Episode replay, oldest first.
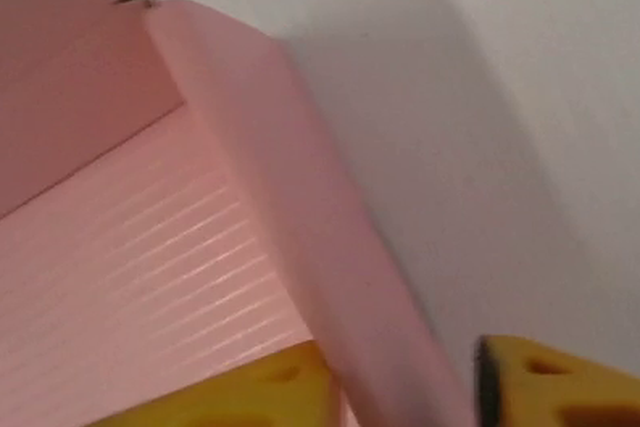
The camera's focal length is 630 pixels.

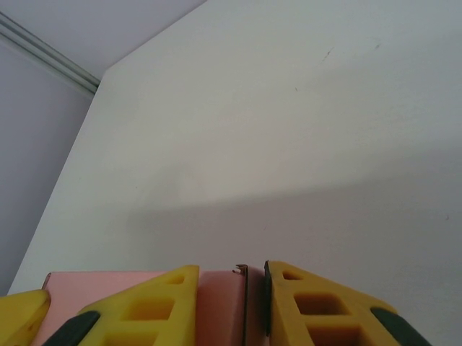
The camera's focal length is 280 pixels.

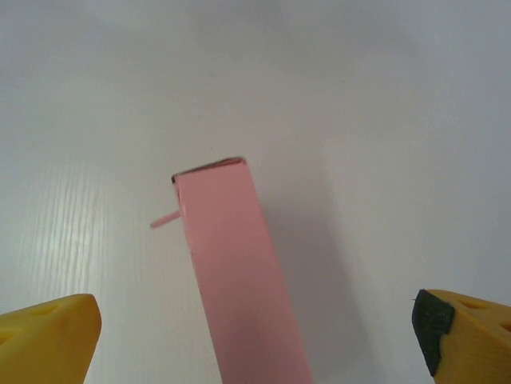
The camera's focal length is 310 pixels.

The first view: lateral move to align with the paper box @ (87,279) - left 0.08 metres
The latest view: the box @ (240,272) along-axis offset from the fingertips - 0.04 metres
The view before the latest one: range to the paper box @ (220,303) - 0.08 metres
